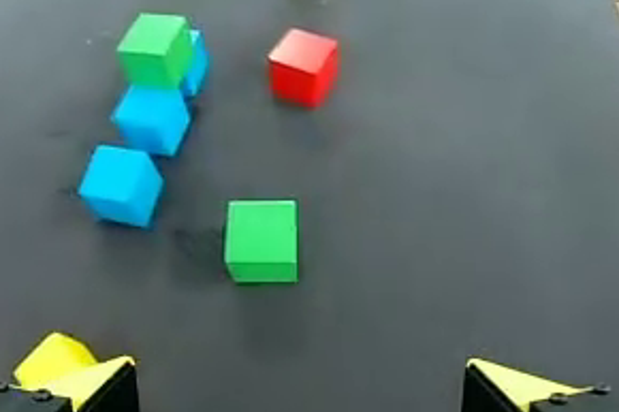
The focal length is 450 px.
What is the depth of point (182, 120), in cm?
25.2
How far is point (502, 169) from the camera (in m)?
0.243
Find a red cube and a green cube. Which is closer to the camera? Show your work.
Red cube: at (304, 62), depth ≈ 24.4 cm
Green cube: at (261, 225), depth ≈ 20.1 cm
Depths: 20.1 < 24.4
Answer: green cube
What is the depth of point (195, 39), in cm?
25.8
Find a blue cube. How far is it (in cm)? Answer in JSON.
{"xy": [122, 182], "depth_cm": 21.2}
